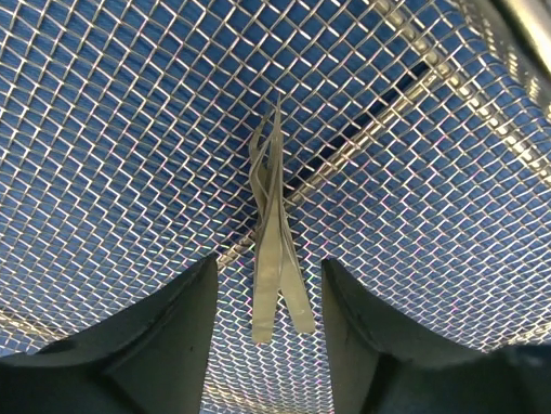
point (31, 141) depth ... 13.7 cm
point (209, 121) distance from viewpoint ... 13.1 cm
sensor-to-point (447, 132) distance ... 13.2 cm
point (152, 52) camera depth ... 11.7 cm
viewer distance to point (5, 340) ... 20.8 cm
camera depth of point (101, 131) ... 13.4 cm
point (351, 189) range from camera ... 14.8 cm
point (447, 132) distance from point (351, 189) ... 3.6 cm
